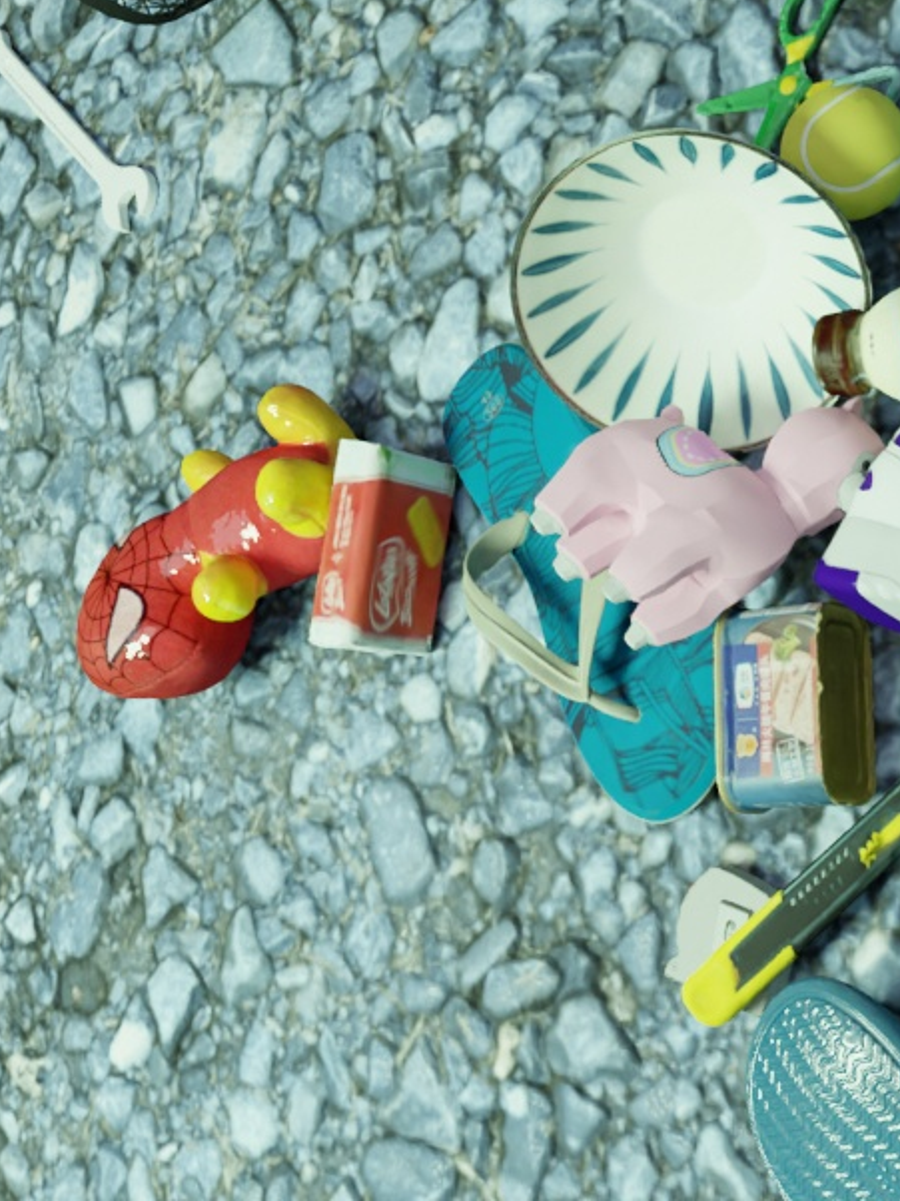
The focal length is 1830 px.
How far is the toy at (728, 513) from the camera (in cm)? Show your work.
Edge pixels: (626, 641), (878, 435)
Actual size parallel to the image plane ≈ 15.6 cm
Size in pixels = √((878 - 626)² + (641 - 435)²) = 325 px
Distance = focal length · actual size / size in pixels = 1830 · 15.6 / 325 = 87.8 cm
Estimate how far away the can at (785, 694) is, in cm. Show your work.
Edge pixels: (801, 604), (801, 806)
Actual size parallel to the image plane ≈ 9.6 cm
Size in pixels = 806 - 604 = 202 px
Distance = focal length · actual size / size in pixels = 1830 · 9.6 / 202 = 87.0 cm
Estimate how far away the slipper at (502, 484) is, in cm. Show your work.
Edge pixels: (459, 378), (705, 797)
Actual size parallel to the image plane ≈ 25.4 cm
Size in pixels = √((705 - 459)² + (797 - 378)²) = 486 px
Distance = focal length · actual size / size in pixels = 1830 · 25.4 / 486 = 95.6 cm
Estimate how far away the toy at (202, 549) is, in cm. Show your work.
Edge pixels: (335, 410), (97, 687)
Actual size parallel to the image plane ≈ 21.5 cm
Size in pixels = √((335 - 97)² + (687 - 410)²) = 365 px
Distance = focal length · actual size / size in pixels = 1830 · 21.5 / 365 = 107.8 cm
